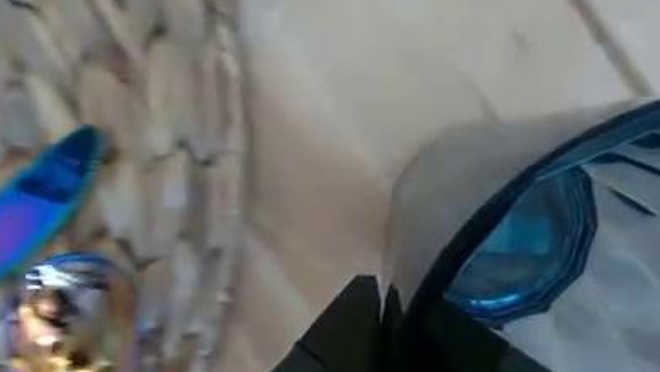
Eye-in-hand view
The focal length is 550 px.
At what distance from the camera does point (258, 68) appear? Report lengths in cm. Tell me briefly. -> About 18.2 cm.
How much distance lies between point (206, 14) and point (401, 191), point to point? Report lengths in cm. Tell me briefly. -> Estimated: 8.4 cm.
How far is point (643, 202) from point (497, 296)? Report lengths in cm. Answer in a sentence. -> They're about 5.7 cm apart.
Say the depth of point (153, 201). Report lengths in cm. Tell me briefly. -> 17.8 cm or so.
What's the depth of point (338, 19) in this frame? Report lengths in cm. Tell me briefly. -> Maybe 17.9 cm.
